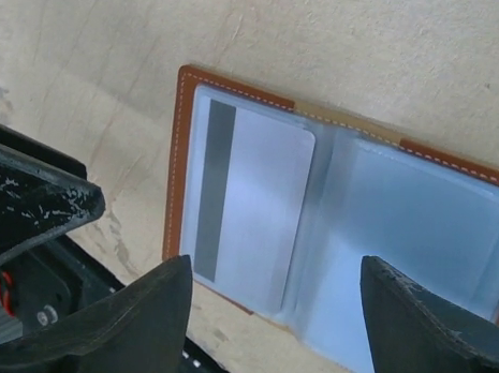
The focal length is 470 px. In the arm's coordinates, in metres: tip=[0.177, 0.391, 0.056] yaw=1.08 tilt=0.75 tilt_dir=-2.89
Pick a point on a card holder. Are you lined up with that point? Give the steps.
Card holder: at (304, 190)
Going straight down, the gripper lands at: (326, 234)
Error right in the picture ~ -0.010 m
Error up in the picture ~ 0.016 m
Picture right, in the arm's axes = (cos(yaw), sin(yaw)) = (cos(1.08), sin(1.08)) = (0.471, 0.882)
Picture up, in the arm's axes = (-sin(yaw), cos(yaw)) = (-0.882, 0.471)
Move = error right * picture right + error up * picture up = -0.010 * (0.471, 0.882) + 0.016 * (-0.882, 0.471) = (-0.019, -0.001) m
Goal = tip + move = (0.177, 0.391) + (-0.019, -0.001) = (0.158, 0.390) m
Distance to move = sqrt((-0.019)**2 + (-0.001)**2) = 0.019 m
Lined up (within 0.02 m)? 0.019 < 0.02, so yes
